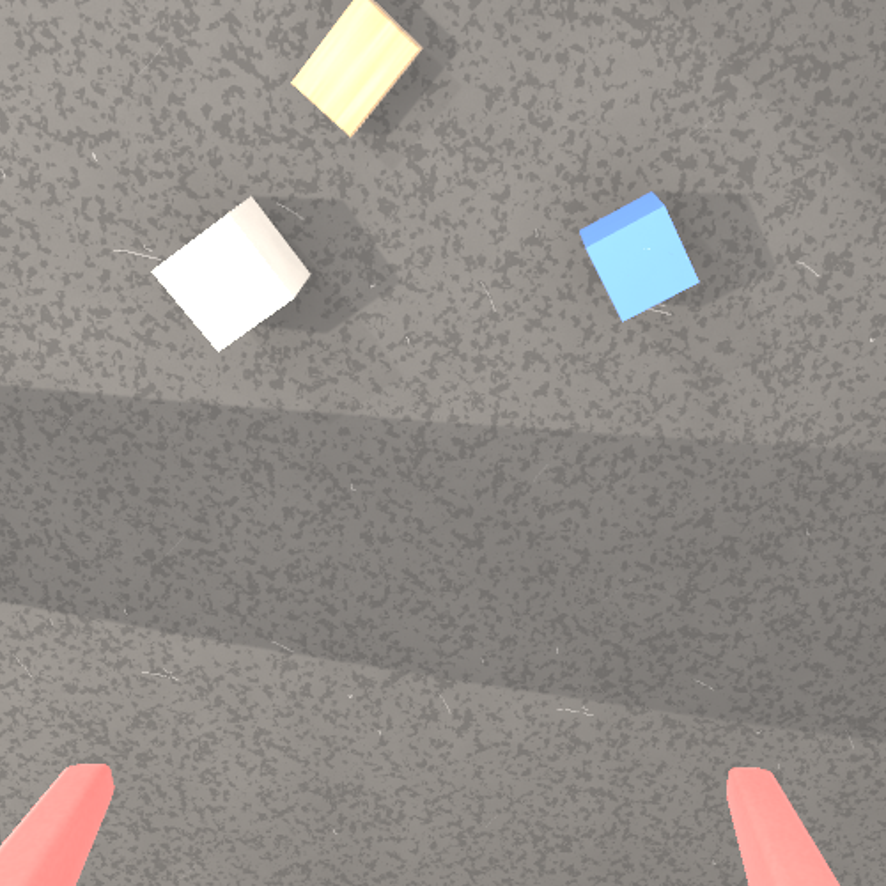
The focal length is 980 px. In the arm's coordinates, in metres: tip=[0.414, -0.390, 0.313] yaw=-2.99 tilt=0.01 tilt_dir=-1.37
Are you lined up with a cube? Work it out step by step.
Cube: pixel (233, 275)
Where the gripper would land: (467, 289)
Offset right in the image ≈ -0.086 m
Offset up in the image ≈ 0.015 m
Image right, in the arm's axes = (cos(yaw), sin(yaw)) = (cos(-2.99), sin(-2.99)) = (-0.989, -0.151)
Image up, in the arm's axes = (-sin(yaw), cos(yaw)) = (0.151, -0.989)
Move = offset right × image right + offset up × image up = -0.086 × (-0.989, -0.151) + 0.015 × (0.151, -0.989) = (0.087, -0.002) m
Target = tip + move = (0.414, -0.390) + (0.087, -0.002) = (0.501, -0.392) m
Length of the move = √(0.087² + (-0.002)²) = 0.087 m
Lined up (within 0.02 m)? 0.087 ≥ 0.02, so no
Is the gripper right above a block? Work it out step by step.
Block: pixel (638, 256)
Where the gripper would land: (467, 289)
Offset right in the image ≈ 0.064 m
Offset up in the image ≈ 0.022 m
Image right, in the arm's axes = (cos(yaw), sin(yaw)) = (cos(-2.99), sin(-2.99)) = (-0.989, -0.151)
Image up, in the arm's axes = (-sin(yaw), cos(yaw)) = (0.151, -0.989)
Move = offset right × image right + offset up × image up = 0.064 × (-0.989, -0.151) + 0.022 × (0.151, -0.989) = (-0.060, -0.031) m
Target = tip + move = (0.414, -0.390) + (-0.060, -0.031) = (0.354, -0.421) m
Length of the move = √((-0.060)² + (-0.031)²) = 0.068 m
Lined up (within 0.02 m)? 0.068 ≥ 0.02, so no
